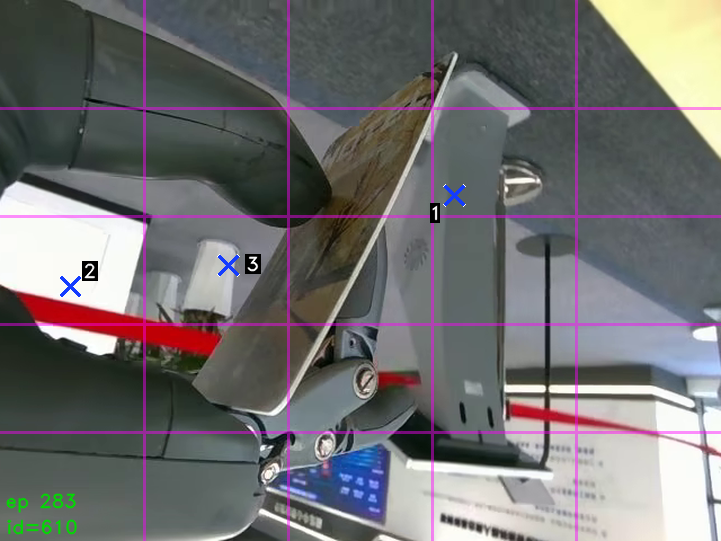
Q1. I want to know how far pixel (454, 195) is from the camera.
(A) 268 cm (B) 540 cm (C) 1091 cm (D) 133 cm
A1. (D)

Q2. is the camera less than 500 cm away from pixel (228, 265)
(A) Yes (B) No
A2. (A)

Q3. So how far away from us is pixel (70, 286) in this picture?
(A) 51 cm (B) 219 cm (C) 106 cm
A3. (B)

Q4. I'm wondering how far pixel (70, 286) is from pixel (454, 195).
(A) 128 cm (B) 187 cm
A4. (B)

